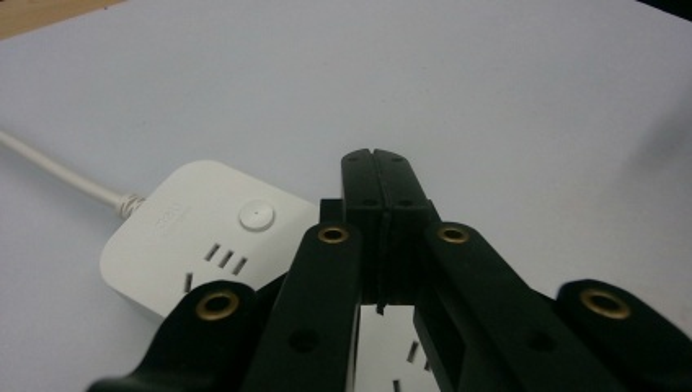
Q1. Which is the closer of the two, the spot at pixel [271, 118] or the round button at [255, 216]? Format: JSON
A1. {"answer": "round button at [255, 216]"}

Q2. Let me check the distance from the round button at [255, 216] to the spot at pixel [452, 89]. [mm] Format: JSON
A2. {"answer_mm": 182}

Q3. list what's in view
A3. A white power strip with its cord on a pale surface, plus the black gripper in front.

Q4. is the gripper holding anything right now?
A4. No, jaws look closed and empty

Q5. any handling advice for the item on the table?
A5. Grip the casing, don't poke the sockets

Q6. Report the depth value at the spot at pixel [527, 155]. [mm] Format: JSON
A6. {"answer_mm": 225}

